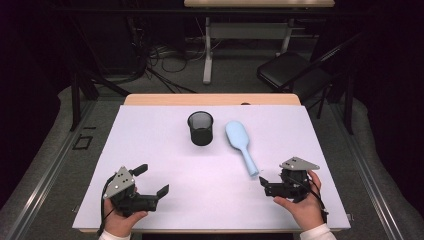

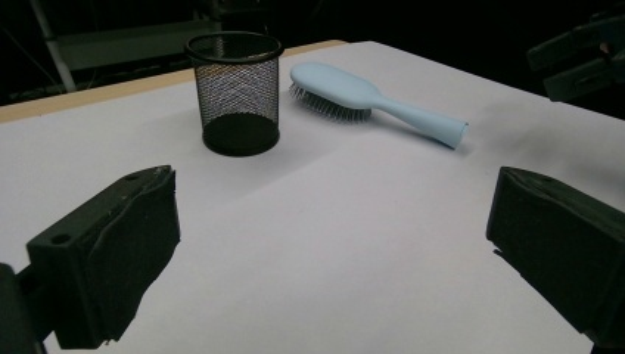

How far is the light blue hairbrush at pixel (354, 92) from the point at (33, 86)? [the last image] 191.2 cm
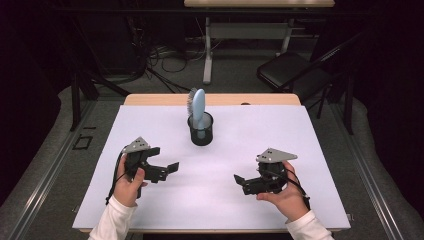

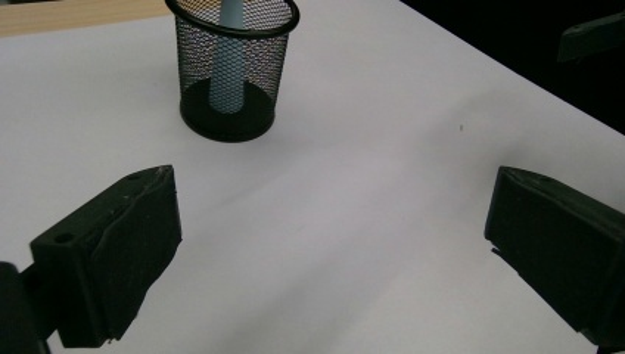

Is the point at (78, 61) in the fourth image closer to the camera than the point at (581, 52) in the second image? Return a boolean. true
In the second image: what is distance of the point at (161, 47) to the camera 164.5 cm
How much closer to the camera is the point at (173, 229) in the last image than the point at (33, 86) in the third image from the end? 149.7 cm
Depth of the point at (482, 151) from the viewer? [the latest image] 34.6 cm
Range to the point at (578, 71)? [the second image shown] 26.6 cm
